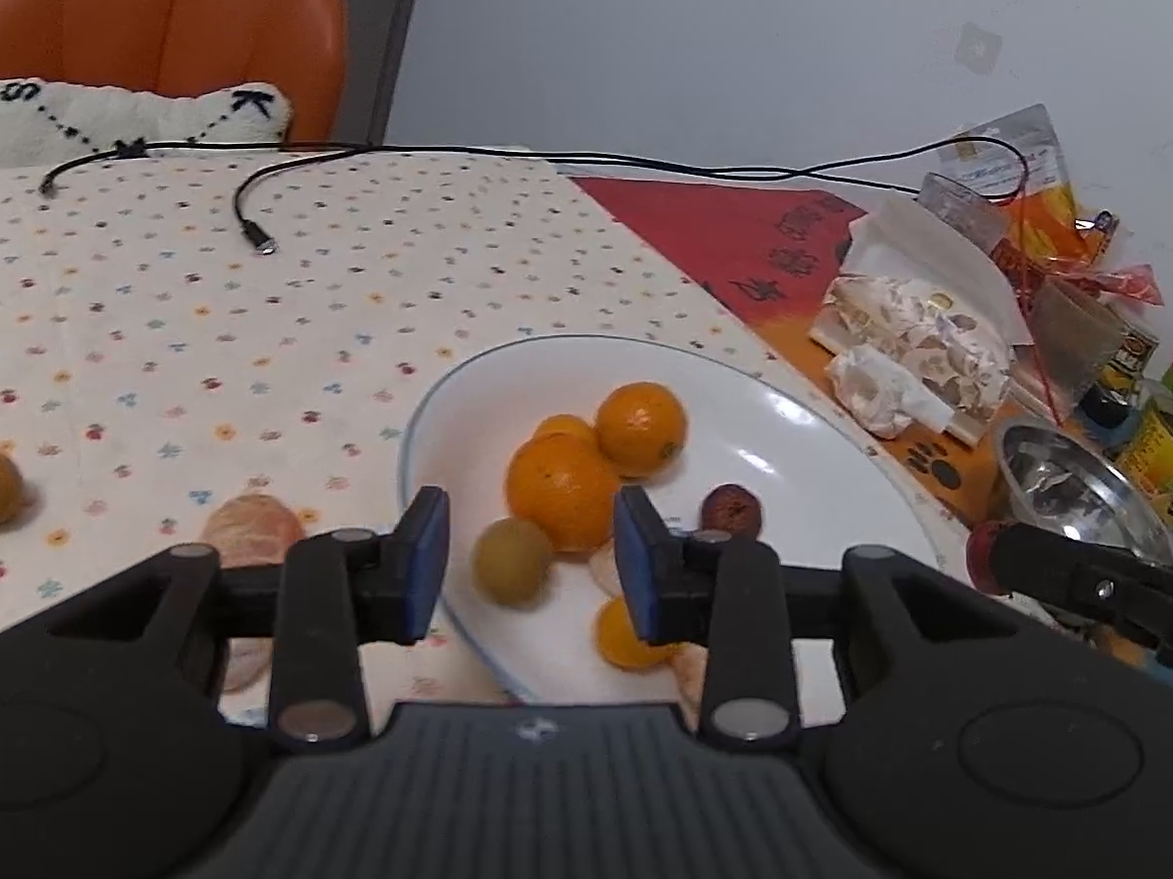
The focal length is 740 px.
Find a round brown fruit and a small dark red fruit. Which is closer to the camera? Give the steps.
Round brown fruit: pixel (513, 561), depth ~ 22.1 cm
Small dark red fruit: pixel (729, 507), depth ~ 26.9 cm
Depths: 22.1 < 26.9
Answer: round brown fruit
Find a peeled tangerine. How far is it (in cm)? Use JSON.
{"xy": [255, 531], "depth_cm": 20.8}
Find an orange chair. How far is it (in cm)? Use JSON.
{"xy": [164, 13], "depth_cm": 74.6}
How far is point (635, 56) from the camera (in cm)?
116.2
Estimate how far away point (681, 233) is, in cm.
58.5
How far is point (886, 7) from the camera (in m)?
0.802
